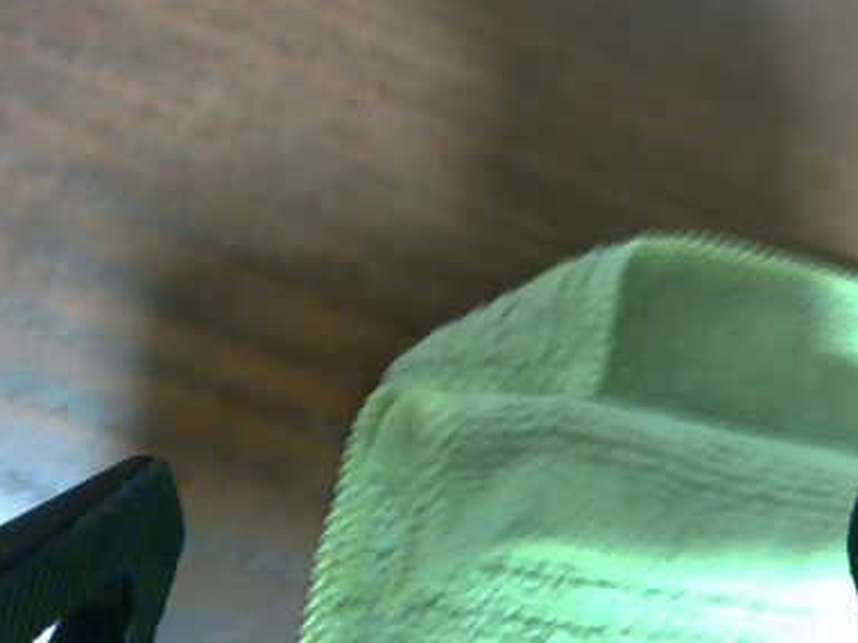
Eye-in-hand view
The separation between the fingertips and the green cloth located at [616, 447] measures 0.043 m.
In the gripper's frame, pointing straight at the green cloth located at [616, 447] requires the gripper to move down.
